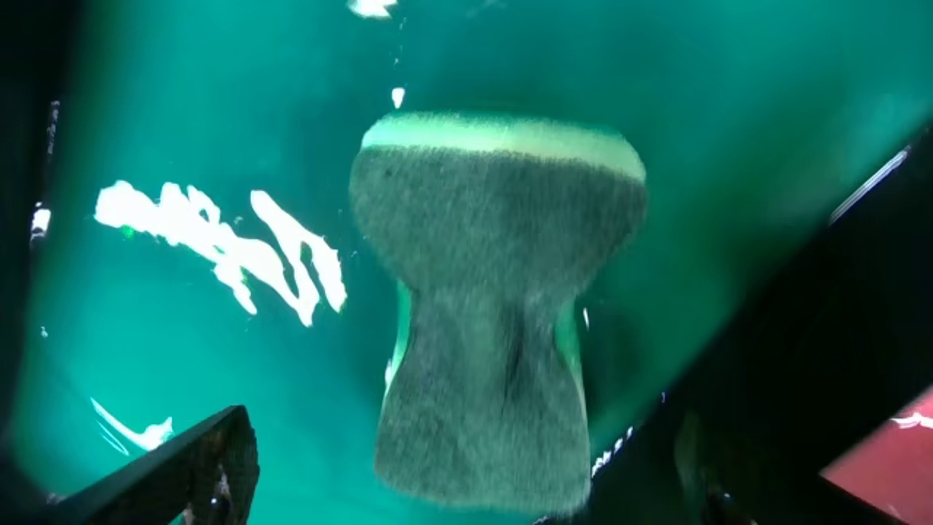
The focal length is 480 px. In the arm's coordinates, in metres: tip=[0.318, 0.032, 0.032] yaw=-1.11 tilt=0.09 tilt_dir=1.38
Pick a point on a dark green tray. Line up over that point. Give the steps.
Dark green tray: pixel (175, 350)
Going straight down, the gripper lands at: (466, 400)
Error right in the image ≈ -0.090 m
Error up in the image ≈ -0.011 m, ignoring height (the point only appears above the landing spot because of the viewpoint)
Image right, in the arm's axes = (cos(yaw), sin(yaw)) = (cos(-1.11), sin(-1.11)) = (0.445, -0.896)
Image up, in the arm's axes = (-sin(yaw), cos(yaw)) = (0.896, 0.445)
Move = error right × image right + error up × image up = -0.090 × (0.445, -0.896) + (-0.011) × (0.896, 0.445) = (-0.050, 0.076) m
Target = tip + move = (0.318, 0.032) + (-0.050, 0.076) = (0.268, 0.108) m
Distance to move = √((-0.050)² + 0.076²) = 0.091 m
Lined up before the move (within 0.02 m)? 0.091 ≥ 0.02, so no
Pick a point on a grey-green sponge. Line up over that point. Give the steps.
Grey-green sponge: pixel (496, 306)
Going straight down, the gripper lands at: (466, 400)
Error right in the image ≈ 0.005 m
Error up in the image ≈ 0.023 m
Image right, in the arm's axes = (cos(yaw), sin(yaw)) = (cos(-1.11), sin(-1.11)) = (0.445, -0.896)
Image up, in the arm's axes = (-sin(yaw), cos(yaw)) = (0.896, 0.445)
Move = error right × image right + error up × image up = 0.005 × (0.445, -0.896) + 0.023 × (0.896, 0.445) = (0.023, 0.006) m
Target = tip + move = (0.318, 0.032) + (0.023, 0.006) = (0.341, 0.038) m
Distance to move = √(0.023² + 0.006²) = 0.024 m
Lined up before the move (within 0.02 m)? 0.024 ≥ 0.02, so no
